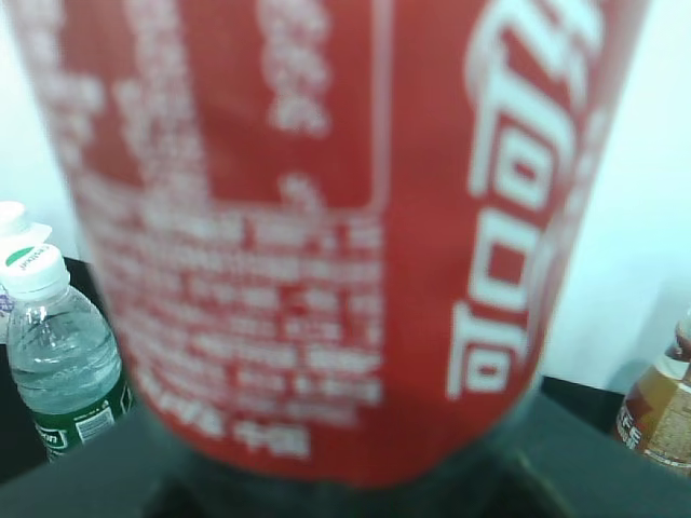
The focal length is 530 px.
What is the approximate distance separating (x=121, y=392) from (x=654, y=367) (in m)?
0.329

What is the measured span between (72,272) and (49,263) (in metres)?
0.274

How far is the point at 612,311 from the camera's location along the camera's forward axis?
1.309 ft

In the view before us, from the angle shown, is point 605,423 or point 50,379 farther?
point 605,423

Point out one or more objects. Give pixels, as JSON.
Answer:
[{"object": "cola", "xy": [324, 216]}]

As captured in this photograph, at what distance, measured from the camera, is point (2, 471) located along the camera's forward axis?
35.5cm

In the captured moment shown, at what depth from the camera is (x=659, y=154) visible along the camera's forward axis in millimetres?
334

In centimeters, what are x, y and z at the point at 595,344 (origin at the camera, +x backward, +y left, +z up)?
(-41.7, -19.3, -8.2)

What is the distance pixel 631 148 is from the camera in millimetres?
337

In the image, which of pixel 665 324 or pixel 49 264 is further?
pixel 665 324

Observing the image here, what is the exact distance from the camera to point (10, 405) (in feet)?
1.297

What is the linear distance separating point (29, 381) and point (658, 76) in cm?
40.2

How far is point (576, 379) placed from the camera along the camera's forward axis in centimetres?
43.4

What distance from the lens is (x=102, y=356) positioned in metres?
0.322

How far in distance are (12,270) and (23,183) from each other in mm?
289

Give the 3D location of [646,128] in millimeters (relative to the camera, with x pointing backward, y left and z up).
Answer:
(-328, -183, 68)

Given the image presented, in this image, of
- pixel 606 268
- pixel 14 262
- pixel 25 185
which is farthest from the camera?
pixel 25 185

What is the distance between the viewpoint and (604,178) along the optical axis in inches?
13.87
